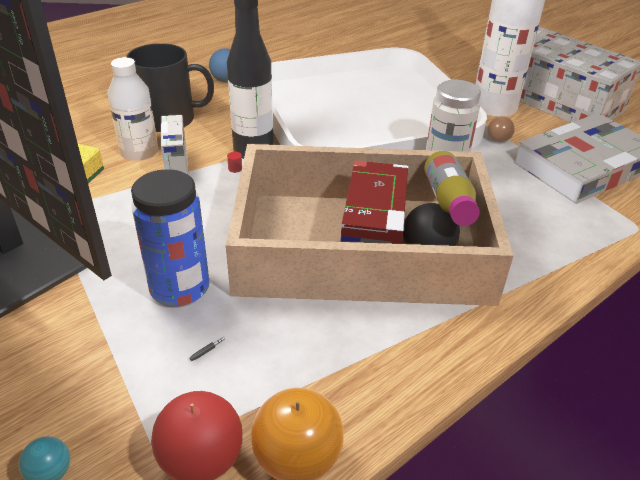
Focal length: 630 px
1. i need the depth for the mug located at (169,80)
(A) 36 in
(B) 11 in
(C) 20 in
(D) 6 in
A
2. i need the depth for the box located at (375,203)
(A) 14 in
(B) 28 in
B
3. i need the depth for the book located at (582,157)
(A) 35 in
(B) 12 in
(C) 21 in
A
4. i need the depth for the spot at (179,85)
(A) 19 in
(B) 147 in
(C) 74 in
(D) 37 in
D
